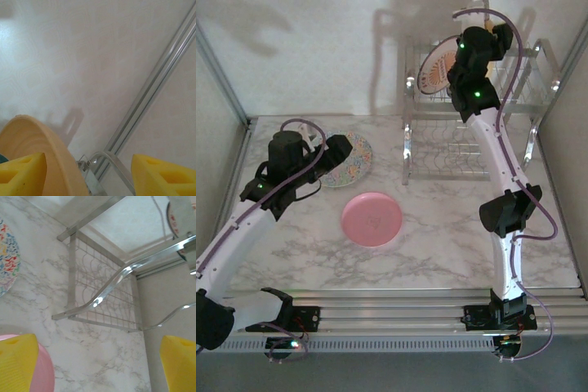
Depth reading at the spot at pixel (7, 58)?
About 0.216 meters
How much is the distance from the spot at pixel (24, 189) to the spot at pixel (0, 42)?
About 0.202 meters
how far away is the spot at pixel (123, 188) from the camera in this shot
About 0.480 meters
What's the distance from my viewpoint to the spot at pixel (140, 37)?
About 0.351 meters
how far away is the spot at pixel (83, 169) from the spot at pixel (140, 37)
About 0.304 meters
